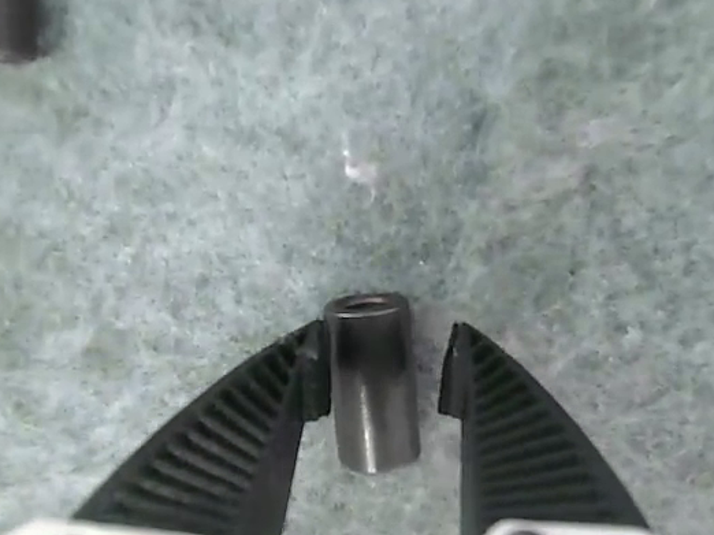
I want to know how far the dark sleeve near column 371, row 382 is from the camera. I'd say 121 mm.
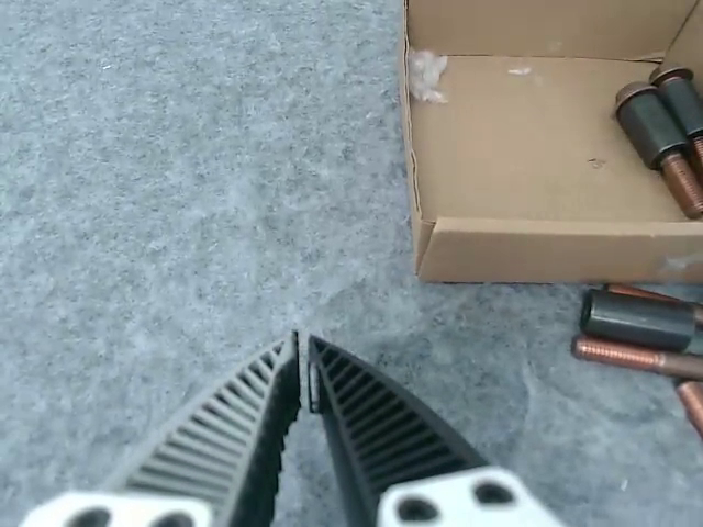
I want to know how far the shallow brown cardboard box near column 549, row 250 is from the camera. I'd say 181 mm.
